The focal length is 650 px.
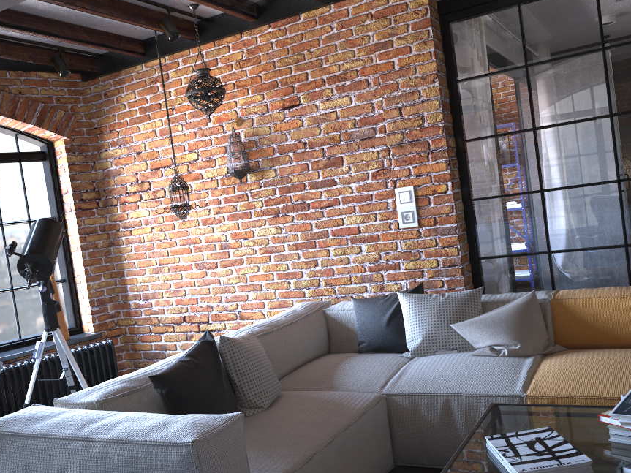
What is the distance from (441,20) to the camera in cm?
410

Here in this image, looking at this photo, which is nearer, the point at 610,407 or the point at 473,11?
the point at 610,407

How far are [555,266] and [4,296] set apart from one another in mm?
40443

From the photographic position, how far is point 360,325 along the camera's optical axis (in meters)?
3.81

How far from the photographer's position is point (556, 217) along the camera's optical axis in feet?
12.8

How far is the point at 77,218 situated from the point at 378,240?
254 cm

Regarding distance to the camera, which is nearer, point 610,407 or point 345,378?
point 610,407

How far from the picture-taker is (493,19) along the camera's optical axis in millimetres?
3967

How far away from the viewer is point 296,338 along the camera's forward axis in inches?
147

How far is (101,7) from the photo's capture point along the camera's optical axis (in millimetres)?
3879

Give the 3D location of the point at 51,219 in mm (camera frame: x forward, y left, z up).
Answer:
(4405, 1805, 115)

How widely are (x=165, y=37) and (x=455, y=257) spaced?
8.78 ft

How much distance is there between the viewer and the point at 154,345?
5.25 metres

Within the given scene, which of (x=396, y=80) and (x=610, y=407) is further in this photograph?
(x=396, y=80)

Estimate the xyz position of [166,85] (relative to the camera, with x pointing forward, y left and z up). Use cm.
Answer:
(493, 114, 115)

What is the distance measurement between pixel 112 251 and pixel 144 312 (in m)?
0.58

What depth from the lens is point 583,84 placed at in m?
3.77

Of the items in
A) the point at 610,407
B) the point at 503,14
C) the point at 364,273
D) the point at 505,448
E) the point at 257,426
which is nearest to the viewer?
the point at 505,448

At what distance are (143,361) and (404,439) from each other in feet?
9.70

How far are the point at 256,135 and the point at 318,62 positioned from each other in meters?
0.68

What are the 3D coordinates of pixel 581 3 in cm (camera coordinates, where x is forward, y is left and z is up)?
(373, -151, 133)

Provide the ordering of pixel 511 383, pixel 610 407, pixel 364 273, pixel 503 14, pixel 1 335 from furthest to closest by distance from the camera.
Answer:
pixel 1 335 → pixel 364 273 → pixel 503 14 → pixel 511 383 → pixel 610 407

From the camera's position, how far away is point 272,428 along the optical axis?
2.66m
